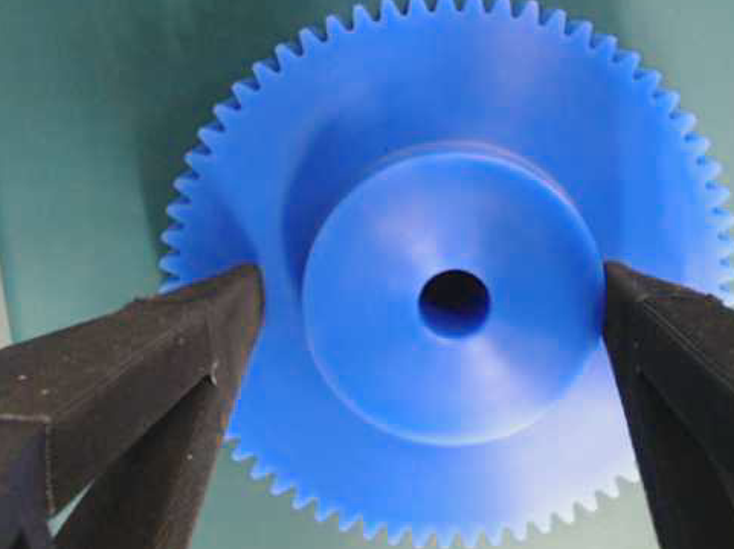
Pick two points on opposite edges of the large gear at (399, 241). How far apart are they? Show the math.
True span ≈ 7.5 cm
Edges: (200, 134), (605, 353)
Span in the image = √((605 − 200)² + (353 − 134)²) = 460 px
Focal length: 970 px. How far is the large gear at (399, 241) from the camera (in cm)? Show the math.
Distance = focal length × true span / span in the image = 970 × 7.5 / 460 = 15.8 cm
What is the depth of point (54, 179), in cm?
18.2
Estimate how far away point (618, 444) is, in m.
0.17
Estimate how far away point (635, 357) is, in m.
0.14
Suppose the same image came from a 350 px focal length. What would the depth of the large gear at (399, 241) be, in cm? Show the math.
Distance = focal length × true span / span in the image = 350 × 7.5 / 460 = 5.7 cm
